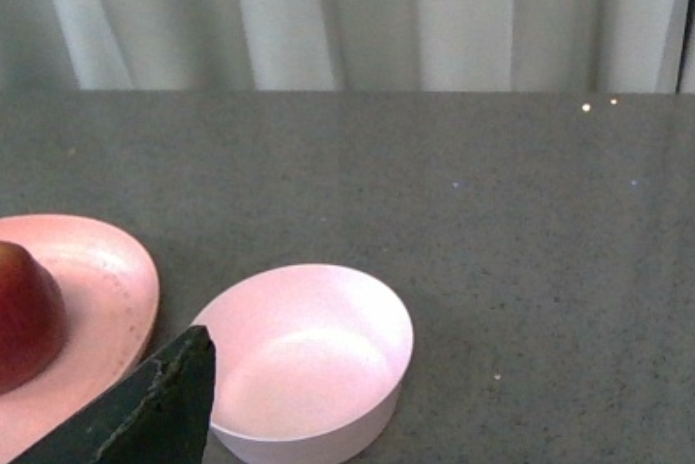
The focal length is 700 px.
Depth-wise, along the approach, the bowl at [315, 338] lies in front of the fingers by 25 centimetres.
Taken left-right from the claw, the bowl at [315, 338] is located 9 centimetres to the left.
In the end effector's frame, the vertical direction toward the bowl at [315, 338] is down.
